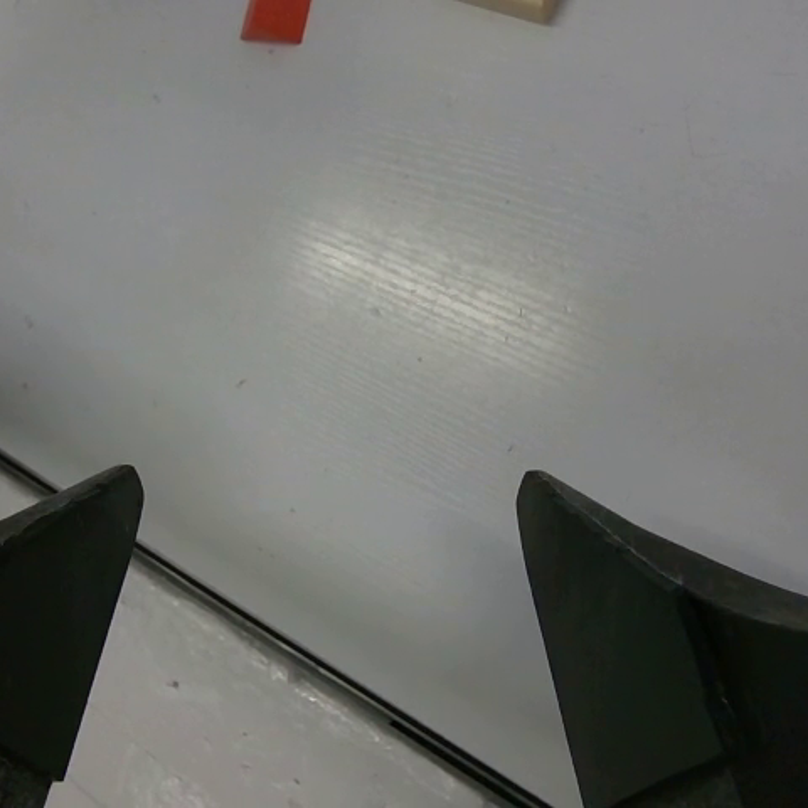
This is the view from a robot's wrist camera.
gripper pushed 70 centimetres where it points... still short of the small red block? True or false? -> False
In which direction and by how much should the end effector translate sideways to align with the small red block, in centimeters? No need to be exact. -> 3 centimetres left
